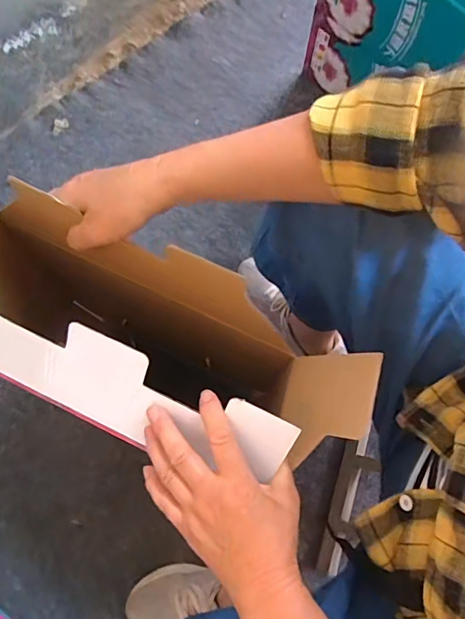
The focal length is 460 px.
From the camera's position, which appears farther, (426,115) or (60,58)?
(60,58)

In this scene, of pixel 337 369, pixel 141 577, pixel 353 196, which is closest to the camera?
pixel 353 196

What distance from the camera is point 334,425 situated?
13.92 inches

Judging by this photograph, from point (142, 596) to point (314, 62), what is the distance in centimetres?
98.6

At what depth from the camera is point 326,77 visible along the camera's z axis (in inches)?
36.65

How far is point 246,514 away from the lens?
32.5 cm

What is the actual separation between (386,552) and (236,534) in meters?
0.138

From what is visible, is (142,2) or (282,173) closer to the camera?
(282,173)

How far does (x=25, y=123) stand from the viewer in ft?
3.035

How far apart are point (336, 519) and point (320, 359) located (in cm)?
41.3

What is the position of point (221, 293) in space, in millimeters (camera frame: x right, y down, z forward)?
(-10, -12, 384)

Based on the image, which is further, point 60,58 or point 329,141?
point 60,58

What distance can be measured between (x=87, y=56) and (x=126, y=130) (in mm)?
166

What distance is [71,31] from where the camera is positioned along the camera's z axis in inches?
35.41

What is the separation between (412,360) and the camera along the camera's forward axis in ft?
1.416

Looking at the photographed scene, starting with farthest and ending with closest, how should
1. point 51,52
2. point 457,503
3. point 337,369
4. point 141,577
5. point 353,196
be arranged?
point 51,52, point 141,577, point 337,369, point 353,196, point 457,503

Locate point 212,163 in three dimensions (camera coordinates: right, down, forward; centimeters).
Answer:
(-1.4, -10.0, 33.0)

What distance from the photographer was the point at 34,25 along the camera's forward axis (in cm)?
83.3

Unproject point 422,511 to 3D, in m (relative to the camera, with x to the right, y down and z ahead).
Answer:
(0.150, 0.161, 0.356)

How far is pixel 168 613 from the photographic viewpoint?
615mm

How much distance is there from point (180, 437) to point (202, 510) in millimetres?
56

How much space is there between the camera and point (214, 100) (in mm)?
972

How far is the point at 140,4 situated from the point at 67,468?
90.1cm
